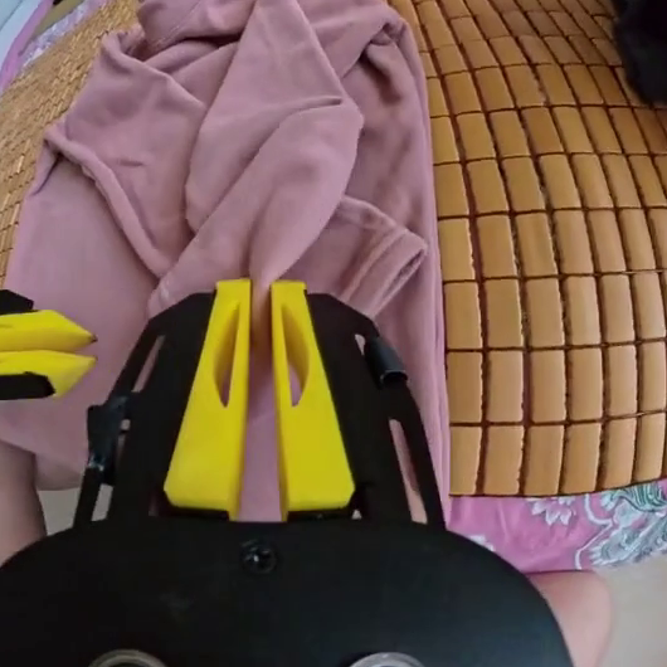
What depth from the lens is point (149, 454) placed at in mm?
62

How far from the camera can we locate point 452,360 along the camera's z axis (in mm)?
209

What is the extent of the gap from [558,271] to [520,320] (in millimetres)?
40

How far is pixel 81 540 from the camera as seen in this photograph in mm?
43

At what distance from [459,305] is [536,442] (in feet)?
0.31

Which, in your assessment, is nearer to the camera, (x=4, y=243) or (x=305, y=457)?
(x=305, y=457)

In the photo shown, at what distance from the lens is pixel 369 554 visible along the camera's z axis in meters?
0.05

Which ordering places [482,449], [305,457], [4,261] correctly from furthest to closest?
[4,261], [482,449], [305,457]

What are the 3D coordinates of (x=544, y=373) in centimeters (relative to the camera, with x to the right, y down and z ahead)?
(12.5, 2.6, 19.4)

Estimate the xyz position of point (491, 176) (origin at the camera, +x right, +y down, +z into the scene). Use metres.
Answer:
(0.111, -0.100, 0.214)

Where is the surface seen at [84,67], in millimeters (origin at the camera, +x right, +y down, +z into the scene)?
(-432, -475, 407)

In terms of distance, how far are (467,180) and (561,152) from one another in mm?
75

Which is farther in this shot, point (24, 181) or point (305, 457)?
point (24, 181)

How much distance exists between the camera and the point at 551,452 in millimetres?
186

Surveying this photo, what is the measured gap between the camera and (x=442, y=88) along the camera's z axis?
231 mm

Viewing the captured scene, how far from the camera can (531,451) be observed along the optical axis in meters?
0.19

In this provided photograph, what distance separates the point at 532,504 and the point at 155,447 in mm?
215

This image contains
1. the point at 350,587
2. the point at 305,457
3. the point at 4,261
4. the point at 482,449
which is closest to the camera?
the point at 350,587

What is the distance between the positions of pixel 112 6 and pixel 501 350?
3.064 feet

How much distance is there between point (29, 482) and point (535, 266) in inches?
26.65

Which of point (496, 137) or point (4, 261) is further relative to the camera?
point (4, 261)

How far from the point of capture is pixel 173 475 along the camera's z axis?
0.06 meters

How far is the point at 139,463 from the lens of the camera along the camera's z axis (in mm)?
61
